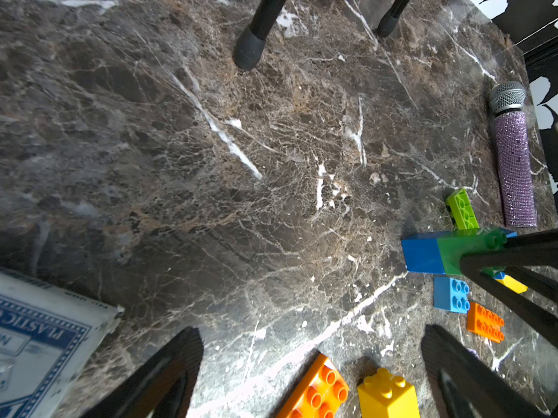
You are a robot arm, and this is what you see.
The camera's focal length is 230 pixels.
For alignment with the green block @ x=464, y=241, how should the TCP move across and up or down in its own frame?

135 mm right; 31 mm down.

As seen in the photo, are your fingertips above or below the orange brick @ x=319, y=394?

Above.

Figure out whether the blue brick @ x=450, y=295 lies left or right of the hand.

Right.

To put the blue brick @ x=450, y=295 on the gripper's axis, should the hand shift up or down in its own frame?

Down.

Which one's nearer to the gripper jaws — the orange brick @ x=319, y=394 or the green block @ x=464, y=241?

The orange brick.

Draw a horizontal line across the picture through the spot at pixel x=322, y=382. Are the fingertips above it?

Yes.

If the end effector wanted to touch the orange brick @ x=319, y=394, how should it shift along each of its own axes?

8 mm right; 98 mm down; 28 mm forward.

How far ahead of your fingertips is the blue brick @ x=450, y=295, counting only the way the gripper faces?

About 118 mm.

